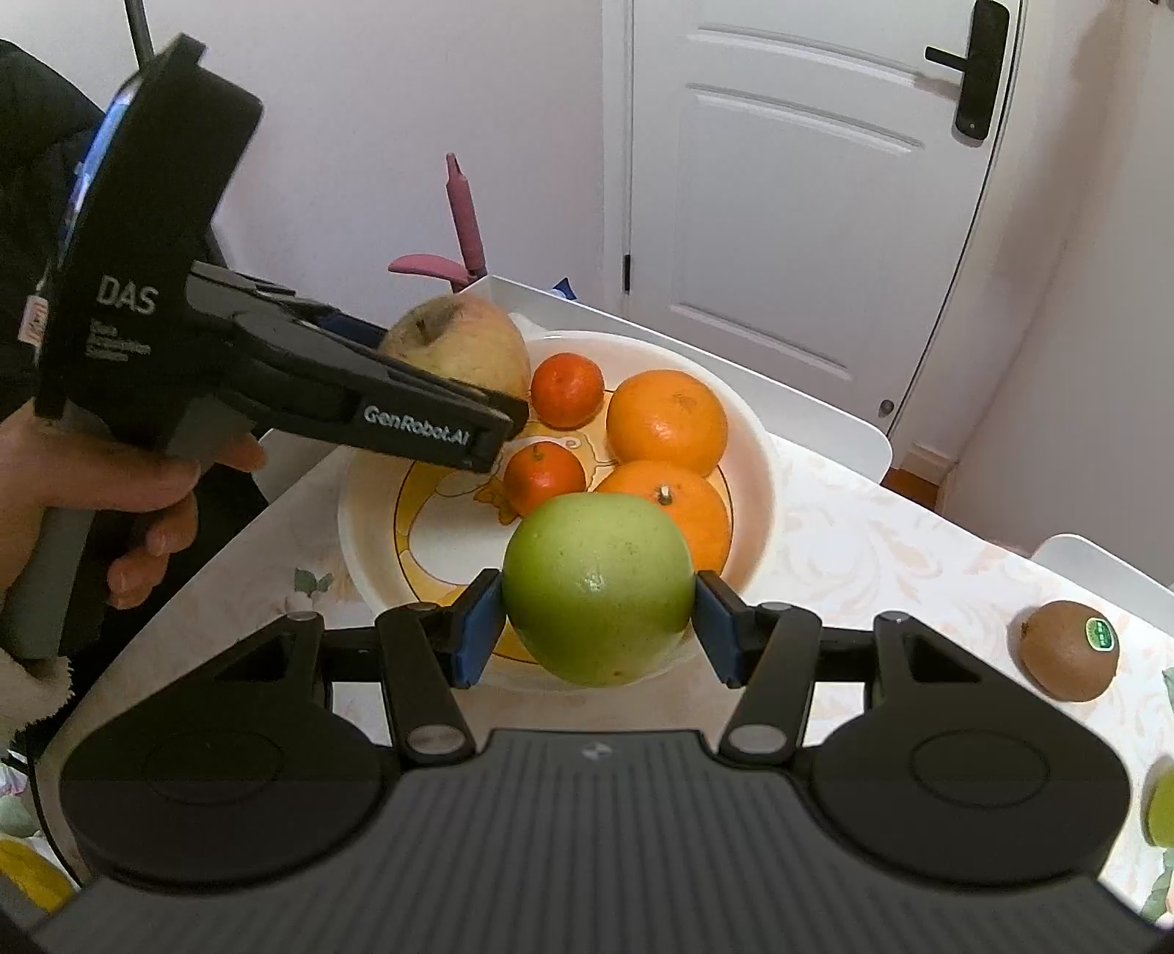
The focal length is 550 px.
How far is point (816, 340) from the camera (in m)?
1.175
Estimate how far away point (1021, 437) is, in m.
0.721
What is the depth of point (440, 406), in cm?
14.2
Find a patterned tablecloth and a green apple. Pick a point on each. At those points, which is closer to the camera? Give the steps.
Patterned tablecloth: pixel (881, 558), depth ≈ 23.9 cm
Green apple: pixel (599, 588), depth ≈ 11.5 cm
Comparison: 11.5 < 23.9
Answer: green apple
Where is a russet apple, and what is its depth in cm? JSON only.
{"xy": [459, 346], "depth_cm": 21.0}
